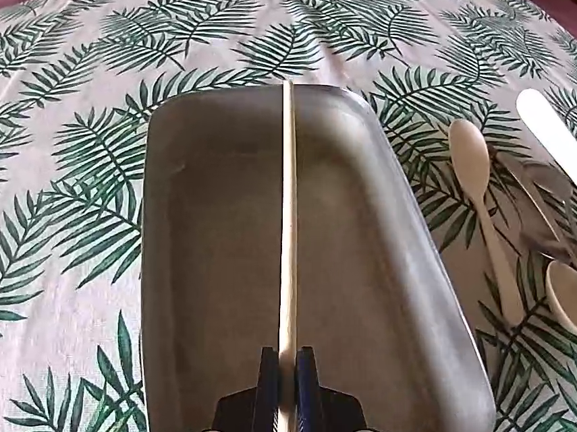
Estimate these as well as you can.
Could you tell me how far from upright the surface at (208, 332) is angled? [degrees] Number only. 89
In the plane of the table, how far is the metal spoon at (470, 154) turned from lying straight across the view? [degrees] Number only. 89
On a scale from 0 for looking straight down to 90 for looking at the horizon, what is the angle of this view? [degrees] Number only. 39
